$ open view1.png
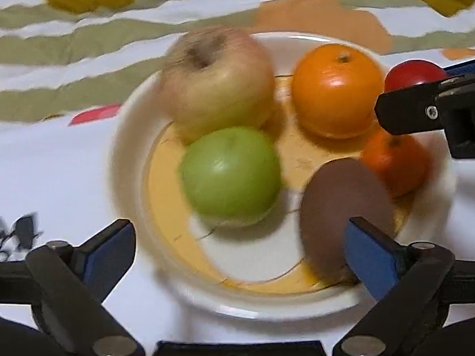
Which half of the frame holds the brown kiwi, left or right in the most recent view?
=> right
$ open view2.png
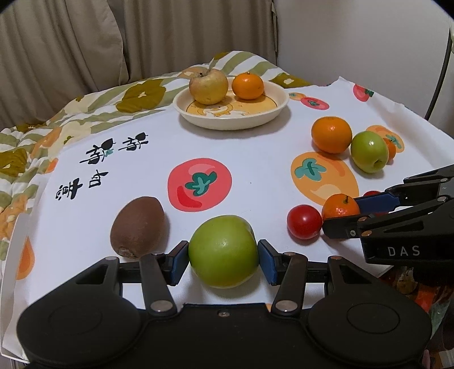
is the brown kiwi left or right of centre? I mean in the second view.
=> left
